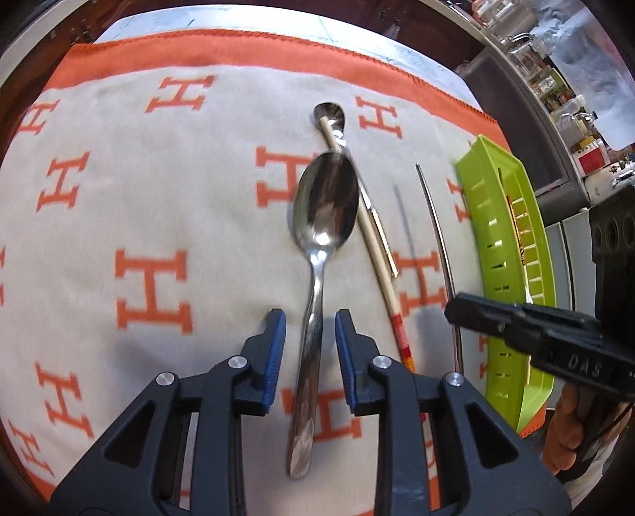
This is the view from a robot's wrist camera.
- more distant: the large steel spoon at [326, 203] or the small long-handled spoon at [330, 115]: The small long-handled spoon.
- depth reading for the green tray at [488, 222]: 18 centimetres.
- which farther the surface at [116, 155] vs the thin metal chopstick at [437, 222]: The thin metal chopstick at [437, 222].
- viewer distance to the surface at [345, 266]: 14 centimetres.
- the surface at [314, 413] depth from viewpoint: 11 centimetres.
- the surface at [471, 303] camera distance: 11 centimetres.
